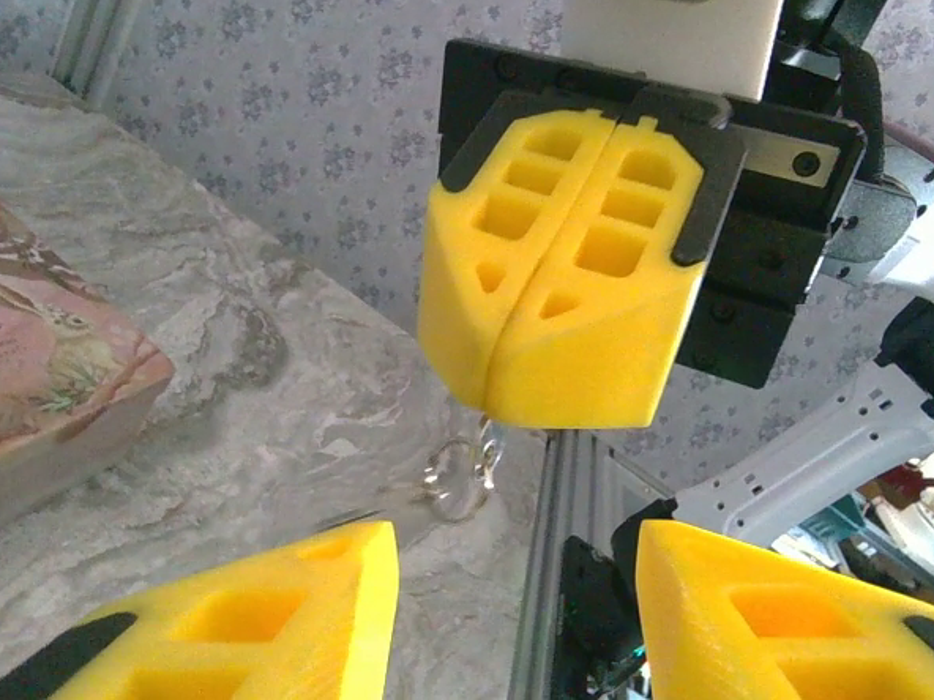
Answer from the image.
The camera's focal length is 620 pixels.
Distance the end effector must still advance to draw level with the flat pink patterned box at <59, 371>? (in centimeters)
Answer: 21
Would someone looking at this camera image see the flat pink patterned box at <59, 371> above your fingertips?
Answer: yes
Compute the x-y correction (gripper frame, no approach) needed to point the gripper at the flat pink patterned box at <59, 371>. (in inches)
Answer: 10 left, then 4 down
